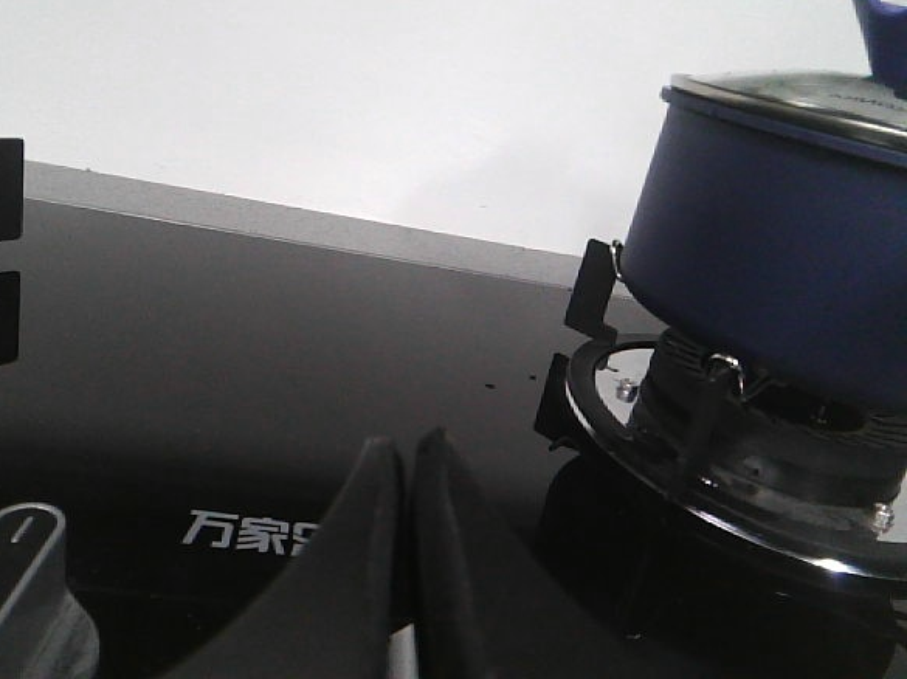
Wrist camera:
Question: Ignoring left-right and up-down, how far ahead of the fingers along the approach axis is the silver control knob at (2, 594), in centimeters? No need to be exact. Number only.
Answer: 3

Question: How far off are the gripper fingertips from the pot at (777, 239), in centimeters? No need to be exact. Number only.
Answer: 20

Question: how far to strafe and how far to raise or lower to aim at the silver control knob at (2, 594)
(in centimeters) No need to be exact. Number only. Positive means left and down.
Answer: 8, 4

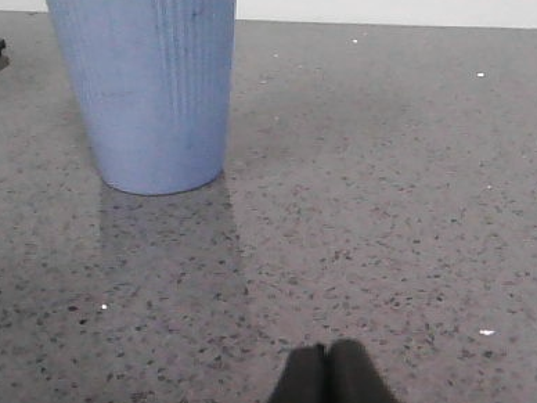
Question: Ignoring left-right and up-down, how far ahead of the fingers along the approach axis is the cup at (144, 46), in centimeters? No need to be exact. Number only.
Answer: 16

Question: how far to strafe and how far to raise or lower to aim at the cup at (144, 46)
(in centimeters) No need to be exact. Number only. Use signs: + is left and down.
Answer: 7, -4

